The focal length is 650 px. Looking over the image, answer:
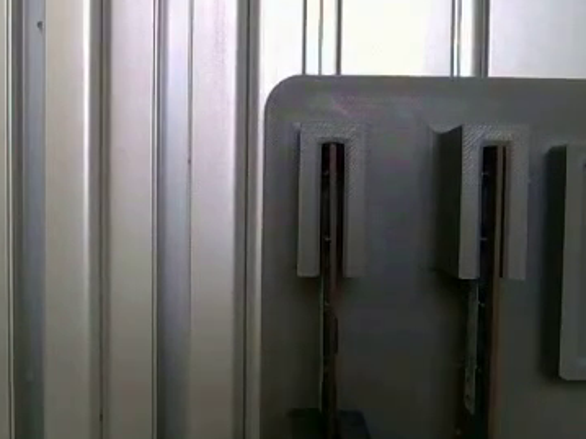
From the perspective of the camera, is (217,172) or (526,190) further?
(217,172)

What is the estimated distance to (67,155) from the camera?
171 millimetres

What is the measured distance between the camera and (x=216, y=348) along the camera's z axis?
17.2cm

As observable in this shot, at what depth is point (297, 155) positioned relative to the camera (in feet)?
0.539

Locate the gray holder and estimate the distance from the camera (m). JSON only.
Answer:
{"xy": [402, 340], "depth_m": 0.165}

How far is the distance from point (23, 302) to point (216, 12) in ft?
0.307

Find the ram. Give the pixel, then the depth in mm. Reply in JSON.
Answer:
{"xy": [328, 217], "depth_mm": 153}

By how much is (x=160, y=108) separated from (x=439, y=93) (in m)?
0.072

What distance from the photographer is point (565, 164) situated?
15.5cm

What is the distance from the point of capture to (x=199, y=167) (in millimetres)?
171

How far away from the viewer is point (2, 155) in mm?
171

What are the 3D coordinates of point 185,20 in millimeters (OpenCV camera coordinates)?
(-28, -53, 171)

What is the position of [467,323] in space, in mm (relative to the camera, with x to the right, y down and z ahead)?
(43, 26, 160)

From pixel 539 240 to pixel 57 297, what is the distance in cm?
12.7

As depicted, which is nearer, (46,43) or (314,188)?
(314,188)

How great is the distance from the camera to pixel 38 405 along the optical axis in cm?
17.3

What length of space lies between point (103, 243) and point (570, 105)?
12.6 centimetres

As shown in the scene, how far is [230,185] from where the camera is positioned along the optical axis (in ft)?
0.561
